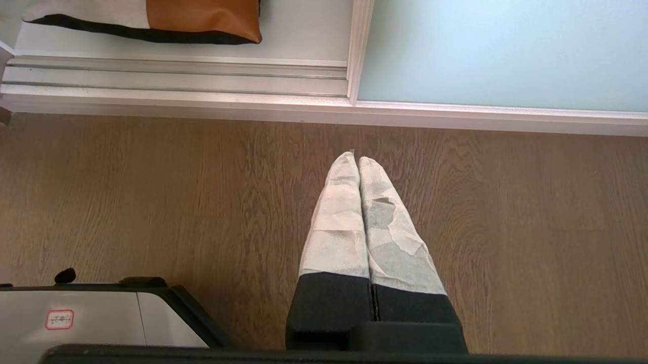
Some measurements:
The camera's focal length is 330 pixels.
Operator: The door located at <506, 51> — depth?
Robot: 50.5 cm
Operator: Please verify whether the lens is less than 30 cm from the point at <225, 282>.
Robot: No
Operator: Would you say the point at <175, 52> sits under 100 cm away from the camera?
Robot: Yes
Operator: If you measured from the camera, would the point at <416, 192> or the point at <494, 64> be closer?
Robot: The point at <494, 64>
Operator: How far from the camera would you say the point at <184, 336> is?
Robot: 42.9 cm
Operator: Judging from the image, how far is the point at <175, 52> from the door located at <506, 51>?
Robot: 65.2 cm
Operator: Q: distance between the point at <494, 64> and the point at <99, 80>?
Robot: 78.9 cm
